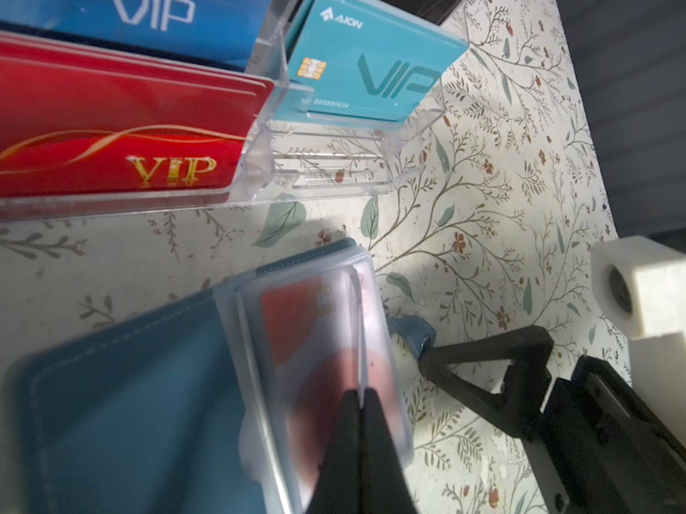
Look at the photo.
1. If the red credit card near (41,117) were shoved straight away from the blue credit card near (369,56), which way would it slide in the camera's view, right or left? Format: JSON
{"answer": "left"}
2. Which way, right or left in the camera's view, would the blue credit card near (369,56) move if kicked on the side turned away from the red credit card near (41,117)? Format: JSON
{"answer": "left"}
